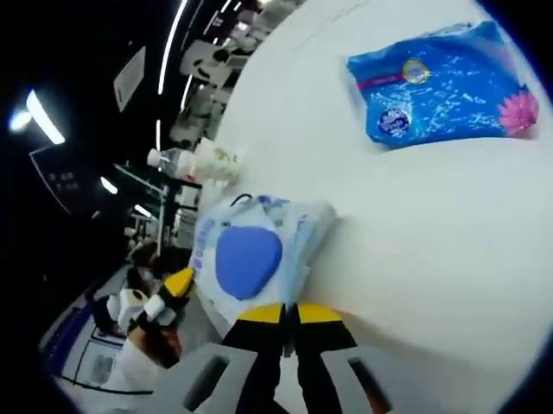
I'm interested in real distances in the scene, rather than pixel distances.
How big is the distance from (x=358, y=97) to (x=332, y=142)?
0.159 feet

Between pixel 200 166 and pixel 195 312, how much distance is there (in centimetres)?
38.6

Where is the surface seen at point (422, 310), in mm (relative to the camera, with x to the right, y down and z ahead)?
(71, 50, 64)

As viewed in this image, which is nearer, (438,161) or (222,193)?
(438,161)

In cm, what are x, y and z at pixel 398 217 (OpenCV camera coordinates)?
(6.4, 0.2, 8.9)

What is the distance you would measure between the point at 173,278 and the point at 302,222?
8.06 inches

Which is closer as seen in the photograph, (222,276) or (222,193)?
(222,276)

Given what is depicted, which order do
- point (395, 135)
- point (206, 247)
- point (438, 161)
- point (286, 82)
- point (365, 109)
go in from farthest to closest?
point (286, 82) → point (206, 247) → point (365, 109) → point (395, 135) → point (438, 161)

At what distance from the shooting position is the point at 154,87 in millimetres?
2531

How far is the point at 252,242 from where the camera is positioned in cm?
16.0

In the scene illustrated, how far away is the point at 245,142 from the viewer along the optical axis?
0.325m

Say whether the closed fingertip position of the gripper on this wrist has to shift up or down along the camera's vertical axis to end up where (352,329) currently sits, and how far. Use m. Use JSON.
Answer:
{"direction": "down", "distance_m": 0.019}

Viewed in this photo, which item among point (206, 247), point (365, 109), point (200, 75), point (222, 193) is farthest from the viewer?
point (200, 75)

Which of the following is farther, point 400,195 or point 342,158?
point 342,158

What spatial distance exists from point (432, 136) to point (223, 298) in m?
0.219

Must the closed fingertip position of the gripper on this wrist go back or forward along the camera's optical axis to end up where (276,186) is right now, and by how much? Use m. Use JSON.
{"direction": "forward", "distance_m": 0.073}

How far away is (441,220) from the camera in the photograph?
0.067 meters

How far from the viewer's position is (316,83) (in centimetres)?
17.4

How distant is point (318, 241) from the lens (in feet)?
0.414

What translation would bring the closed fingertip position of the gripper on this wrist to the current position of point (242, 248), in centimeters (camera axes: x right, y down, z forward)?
(-5.2, -2.3, 4.0)

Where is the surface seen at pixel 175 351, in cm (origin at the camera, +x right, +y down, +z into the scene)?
(-16.9, 21.2, 18.3)

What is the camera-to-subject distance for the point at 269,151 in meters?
0.233

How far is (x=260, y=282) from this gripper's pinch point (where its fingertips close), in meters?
0.033

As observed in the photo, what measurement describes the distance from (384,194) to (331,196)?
44mm

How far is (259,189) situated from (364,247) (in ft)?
0.530

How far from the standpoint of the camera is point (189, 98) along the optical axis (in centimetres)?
315.8

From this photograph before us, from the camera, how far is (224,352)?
0.051 meters
